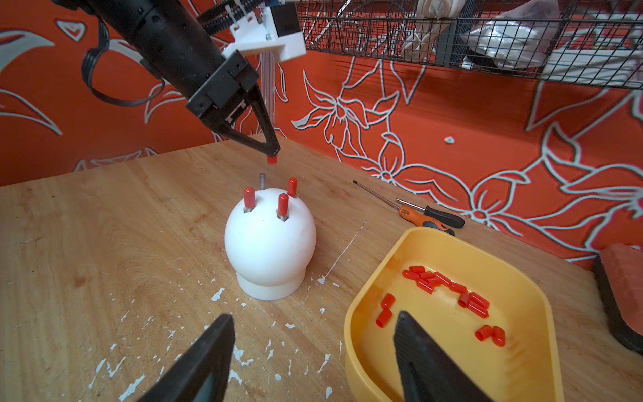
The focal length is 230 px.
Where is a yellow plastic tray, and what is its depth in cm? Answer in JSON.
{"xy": [514, 372], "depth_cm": 23.1}
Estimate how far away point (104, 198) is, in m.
0.438
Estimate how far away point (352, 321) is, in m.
0.226
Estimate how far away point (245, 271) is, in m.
0.264
